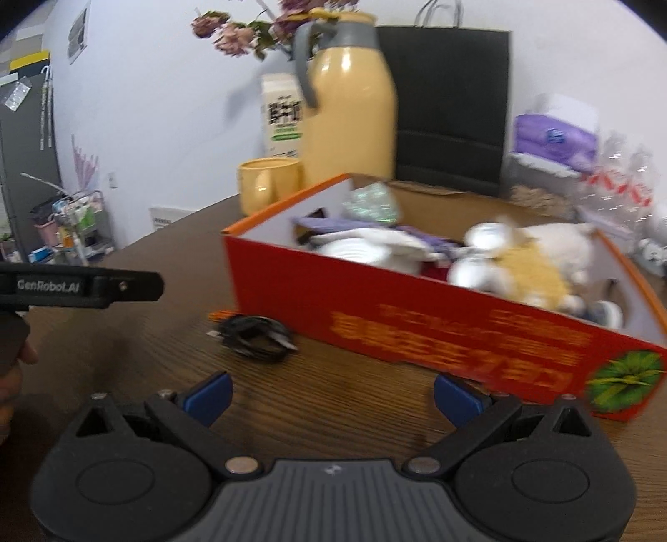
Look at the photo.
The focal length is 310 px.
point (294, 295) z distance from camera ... 8.0 in
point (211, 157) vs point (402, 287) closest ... point (402, 287)
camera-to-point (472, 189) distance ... 17.5 in
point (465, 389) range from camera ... 4.1 in
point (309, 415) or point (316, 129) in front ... point (309, 415)
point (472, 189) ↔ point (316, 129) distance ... 10.4 in
